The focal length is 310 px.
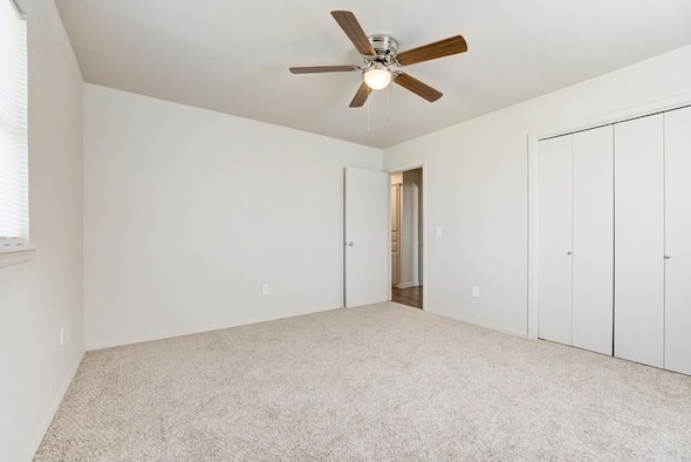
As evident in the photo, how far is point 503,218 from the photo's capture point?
333cm

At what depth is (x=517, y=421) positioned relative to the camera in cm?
171

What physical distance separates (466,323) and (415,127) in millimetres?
2446

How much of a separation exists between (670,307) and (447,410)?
1.96 metres

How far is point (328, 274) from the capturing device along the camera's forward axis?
4.33 meters

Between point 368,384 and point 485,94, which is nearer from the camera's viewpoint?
point 368,384

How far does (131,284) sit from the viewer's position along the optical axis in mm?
3078

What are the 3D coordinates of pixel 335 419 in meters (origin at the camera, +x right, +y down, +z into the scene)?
(-0.05, 1.06, 1.76)

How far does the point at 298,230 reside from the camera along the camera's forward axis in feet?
13.4

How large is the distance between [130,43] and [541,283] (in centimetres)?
397

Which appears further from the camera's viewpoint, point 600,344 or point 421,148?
point 421,148

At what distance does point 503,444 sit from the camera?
1.52m

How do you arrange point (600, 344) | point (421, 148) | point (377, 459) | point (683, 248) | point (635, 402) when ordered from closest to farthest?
point (377, 459) < point (635, 402) < point (683, 248) < point (600, 344) < point (421, 148)

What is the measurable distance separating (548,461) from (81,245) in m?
3.64

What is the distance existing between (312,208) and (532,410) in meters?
3.16

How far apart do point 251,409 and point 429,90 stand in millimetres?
2453

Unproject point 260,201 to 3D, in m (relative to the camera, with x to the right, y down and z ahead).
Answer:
(-1.00, -0.36, 3.80)

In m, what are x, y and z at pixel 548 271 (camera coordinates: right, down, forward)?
(1.98, 0.39, 2.98)

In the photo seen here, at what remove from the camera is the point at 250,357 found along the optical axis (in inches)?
106

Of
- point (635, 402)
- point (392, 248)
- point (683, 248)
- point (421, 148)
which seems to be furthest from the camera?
point (392, 248)

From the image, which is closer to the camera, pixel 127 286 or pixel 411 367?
pixel 411 367

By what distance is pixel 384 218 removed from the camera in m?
4.82

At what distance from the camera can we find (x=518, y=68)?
97.4 inches
